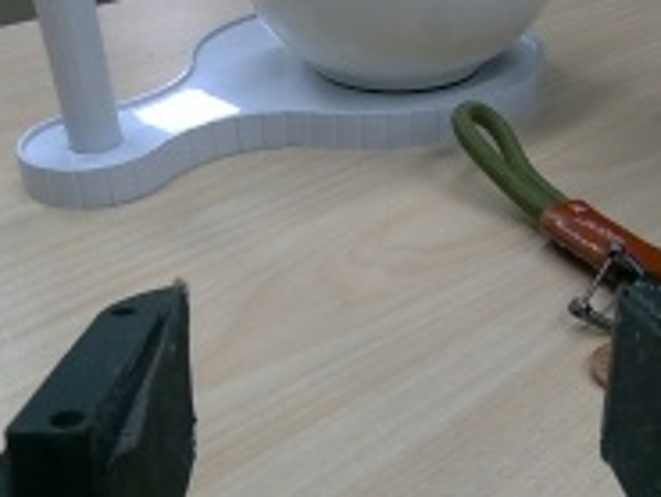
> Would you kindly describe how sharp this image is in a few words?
Soft and slightly blurry
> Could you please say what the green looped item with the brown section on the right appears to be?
It appears to be a cord key strap with a metal clasp.
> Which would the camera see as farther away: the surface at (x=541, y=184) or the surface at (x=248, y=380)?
The surface at (x=541, y=184)
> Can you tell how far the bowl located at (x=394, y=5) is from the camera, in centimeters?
28.2 centimeters
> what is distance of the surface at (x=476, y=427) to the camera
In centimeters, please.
18.2 centimeters
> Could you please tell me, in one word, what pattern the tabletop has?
Woodgrain
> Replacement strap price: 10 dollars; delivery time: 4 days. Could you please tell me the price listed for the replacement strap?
The replacement strap is listed at 10 dollars.
